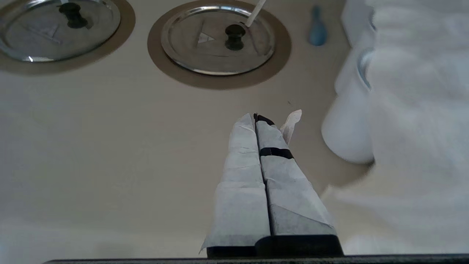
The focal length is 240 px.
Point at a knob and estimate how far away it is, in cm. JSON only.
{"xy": [235, 31], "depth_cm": 48.6}
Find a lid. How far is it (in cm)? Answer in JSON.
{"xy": [210, 44], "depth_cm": 50.0}
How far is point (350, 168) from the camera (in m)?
0.350
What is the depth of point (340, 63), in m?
0.474
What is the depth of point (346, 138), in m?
0.330
